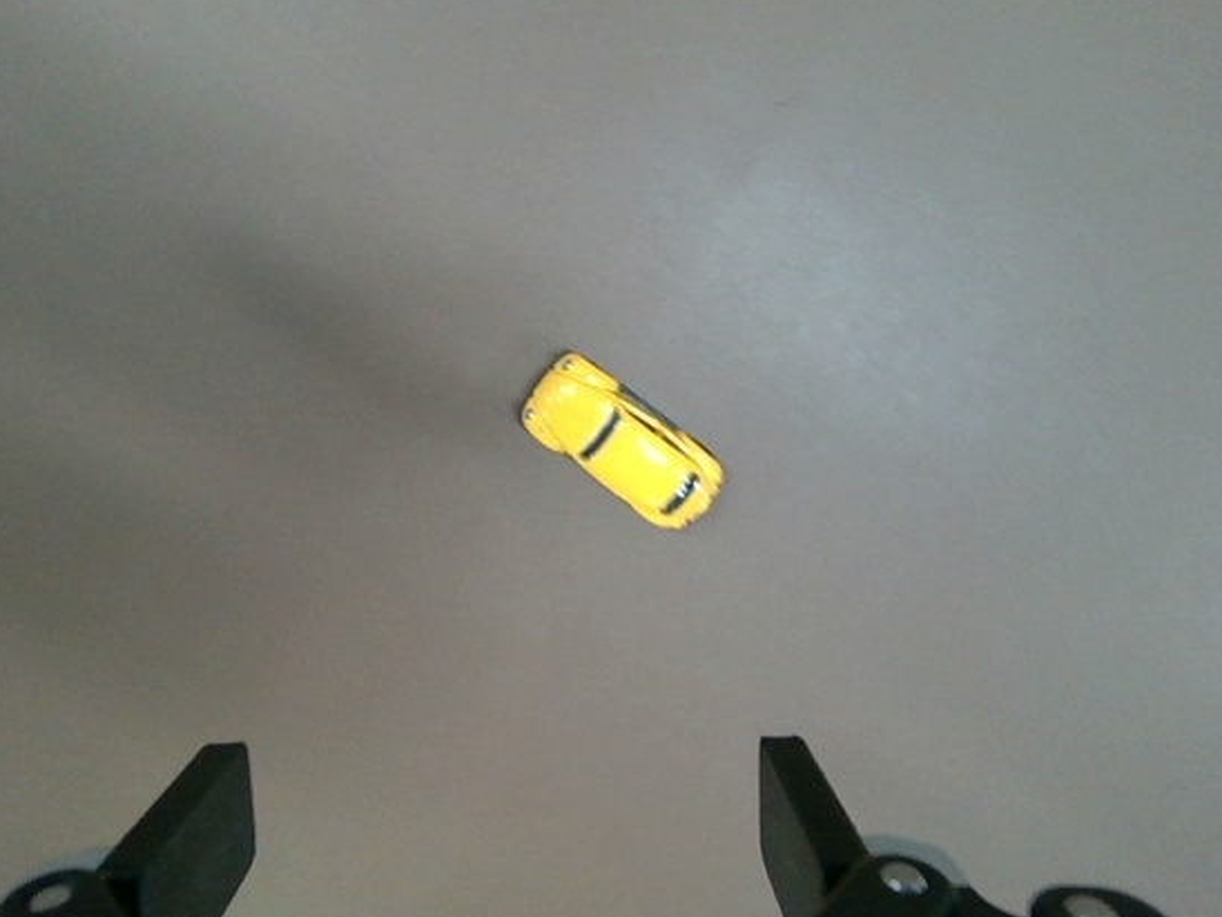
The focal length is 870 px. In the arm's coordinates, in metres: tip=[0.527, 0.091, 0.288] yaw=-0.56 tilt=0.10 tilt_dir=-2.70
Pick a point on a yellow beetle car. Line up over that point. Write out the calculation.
Yellow beetle car: pixel (576, 411)
Spot straight below the gripper: (566, 454)
Error right in the picture ≈ 0.005 m
Error up in the picture ≈ 0.022 m
Picture right, in the arm's axes = (cos(yaw), sin(yaw)) = (cos(-0.56), sin(-0.56)) = (0.847, -0.531)
Picture up, in the arm's axes = (-sin(yaw), cos(yaw)) = (0.531, 0.847)
Move = error right × picture right + error up × picture up = 0.005 × (0.847, -0.531) + 0.022 × (0.531, 0.847) = (0.016, 0.016) m
Target = tip + move = (0.527, 0.091) + (0.016, 0.016) = (0.543, 0.107) m
Distance to move = √(0.016² + 0.016²) = 0.023 m
Lined up already (within 0.02 m)? 0.023 ≥ 0.02, so no
